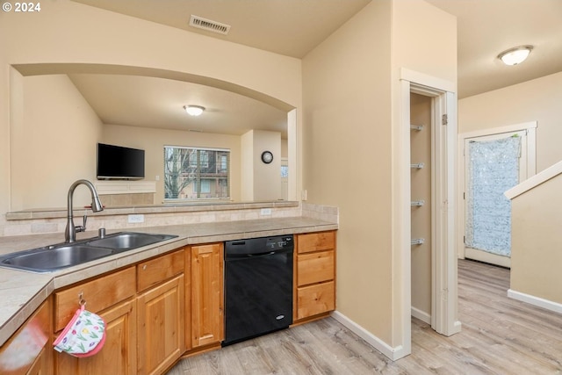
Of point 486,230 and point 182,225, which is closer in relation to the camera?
point 182,225

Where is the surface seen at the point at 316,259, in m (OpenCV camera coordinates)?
(0.32, 0.64, 2.34)

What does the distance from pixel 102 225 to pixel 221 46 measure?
1.89 m

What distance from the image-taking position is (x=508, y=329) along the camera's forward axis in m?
2.21

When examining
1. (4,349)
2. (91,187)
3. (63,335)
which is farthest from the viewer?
(91,187)

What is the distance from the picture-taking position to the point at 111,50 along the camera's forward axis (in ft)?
6.84

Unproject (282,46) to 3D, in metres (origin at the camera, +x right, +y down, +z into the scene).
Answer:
(0.01, -1.42, 2.62)

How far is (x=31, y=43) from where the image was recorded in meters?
1.89

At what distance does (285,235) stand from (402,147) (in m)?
1.12

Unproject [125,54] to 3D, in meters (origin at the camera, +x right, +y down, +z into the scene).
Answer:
(-1.27, -1.08, 2.12)

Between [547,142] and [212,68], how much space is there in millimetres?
4207

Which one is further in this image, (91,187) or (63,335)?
(91,187)

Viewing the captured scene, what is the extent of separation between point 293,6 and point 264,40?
54cm

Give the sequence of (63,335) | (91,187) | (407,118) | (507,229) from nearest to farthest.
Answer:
(63,335) → (91,187) → (407,118) → (507,229)

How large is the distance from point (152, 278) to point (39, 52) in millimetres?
1851

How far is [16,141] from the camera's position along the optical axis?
189 cm

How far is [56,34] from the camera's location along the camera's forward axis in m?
1.94

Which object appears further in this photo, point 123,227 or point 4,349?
point 123,227

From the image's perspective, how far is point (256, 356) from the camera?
6.24 ft

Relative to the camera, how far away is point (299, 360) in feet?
6.08

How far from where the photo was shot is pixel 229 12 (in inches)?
82.7

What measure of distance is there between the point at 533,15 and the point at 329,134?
1.90m

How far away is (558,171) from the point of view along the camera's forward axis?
8.45ft
